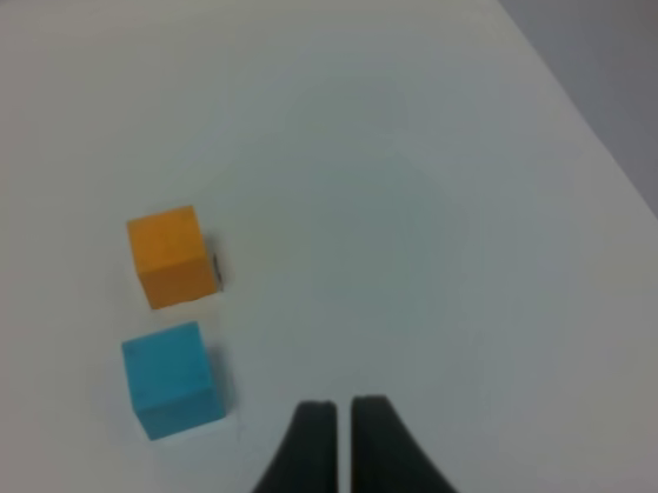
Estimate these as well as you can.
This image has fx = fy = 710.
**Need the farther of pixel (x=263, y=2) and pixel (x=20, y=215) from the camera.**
Pixel (x=263, y=2).

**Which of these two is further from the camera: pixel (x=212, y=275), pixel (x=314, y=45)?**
Pixel (x=314, y=45).

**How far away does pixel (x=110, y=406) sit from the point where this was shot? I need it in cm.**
38.6 centimetres.

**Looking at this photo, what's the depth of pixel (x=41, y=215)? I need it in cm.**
47.3 centimetres.

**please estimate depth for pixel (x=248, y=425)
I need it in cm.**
37.7 centimetres.

